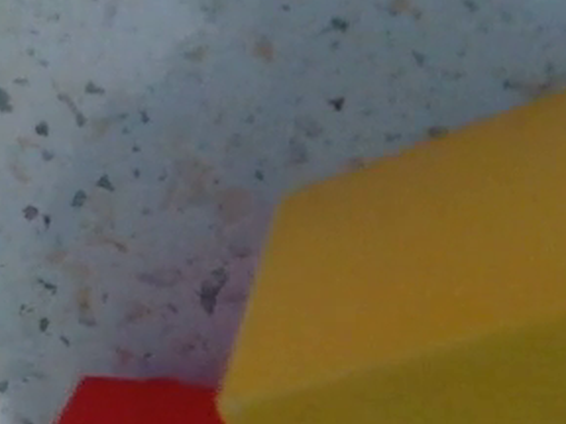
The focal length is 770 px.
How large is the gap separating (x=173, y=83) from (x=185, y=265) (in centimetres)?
1.9

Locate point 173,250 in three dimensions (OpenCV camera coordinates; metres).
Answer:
(-0.011, 0.004, 0.077)

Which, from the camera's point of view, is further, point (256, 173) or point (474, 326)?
point (256, 173)

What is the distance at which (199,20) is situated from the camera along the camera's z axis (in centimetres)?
6.7

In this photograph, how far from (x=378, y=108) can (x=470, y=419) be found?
3.2 centimetres

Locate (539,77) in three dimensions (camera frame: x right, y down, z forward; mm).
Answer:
(21, -11, 66)

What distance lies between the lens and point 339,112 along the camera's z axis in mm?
69

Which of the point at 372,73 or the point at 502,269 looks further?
the point at 372,73

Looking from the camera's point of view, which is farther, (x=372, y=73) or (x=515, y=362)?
(x=372, y=73)

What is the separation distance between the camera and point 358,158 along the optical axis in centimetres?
7.1

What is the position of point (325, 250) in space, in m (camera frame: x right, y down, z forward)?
(0.003, 0.003, 0.061)

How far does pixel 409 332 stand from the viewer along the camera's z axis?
0.154 feet

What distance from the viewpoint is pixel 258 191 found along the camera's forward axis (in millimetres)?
73

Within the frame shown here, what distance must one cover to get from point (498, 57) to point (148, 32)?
30mm

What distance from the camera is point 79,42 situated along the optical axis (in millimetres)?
69

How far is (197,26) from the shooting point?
0.221ft

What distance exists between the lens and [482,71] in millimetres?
66

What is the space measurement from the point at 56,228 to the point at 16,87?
0.015m

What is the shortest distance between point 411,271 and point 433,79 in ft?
0.069

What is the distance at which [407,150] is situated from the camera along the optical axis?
7.0 centimetres

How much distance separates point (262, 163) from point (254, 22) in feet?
0.042
